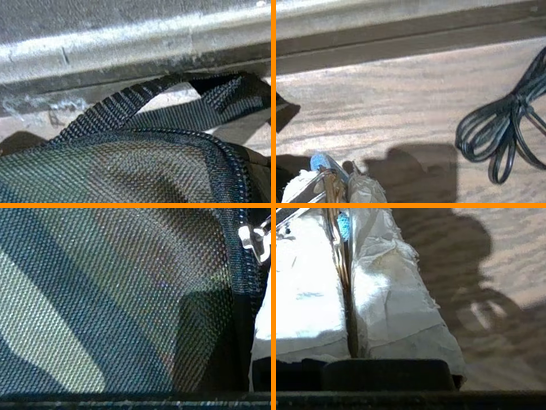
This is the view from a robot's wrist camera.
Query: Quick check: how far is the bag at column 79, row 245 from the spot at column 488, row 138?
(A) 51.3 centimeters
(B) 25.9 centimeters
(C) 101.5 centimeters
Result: (B)
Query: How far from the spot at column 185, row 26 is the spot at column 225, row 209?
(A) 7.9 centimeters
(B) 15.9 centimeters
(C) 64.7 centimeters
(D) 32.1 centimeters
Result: (B)
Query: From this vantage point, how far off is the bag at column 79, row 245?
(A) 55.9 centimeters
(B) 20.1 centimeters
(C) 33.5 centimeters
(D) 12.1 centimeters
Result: (D)
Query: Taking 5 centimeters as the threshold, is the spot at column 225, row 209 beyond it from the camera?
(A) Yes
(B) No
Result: (A)
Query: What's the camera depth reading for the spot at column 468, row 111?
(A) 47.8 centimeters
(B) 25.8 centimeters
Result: (B)
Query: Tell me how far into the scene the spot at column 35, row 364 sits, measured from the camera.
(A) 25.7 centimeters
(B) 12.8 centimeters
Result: (B)
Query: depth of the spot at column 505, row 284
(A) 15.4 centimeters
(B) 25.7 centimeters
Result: (B)
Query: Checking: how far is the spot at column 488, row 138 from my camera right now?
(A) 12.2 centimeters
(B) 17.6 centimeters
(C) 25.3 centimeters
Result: (C)
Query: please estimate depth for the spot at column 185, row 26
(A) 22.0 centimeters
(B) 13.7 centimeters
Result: (A)
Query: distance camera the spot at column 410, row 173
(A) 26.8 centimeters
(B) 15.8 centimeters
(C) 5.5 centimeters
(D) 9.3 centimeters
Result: (A)
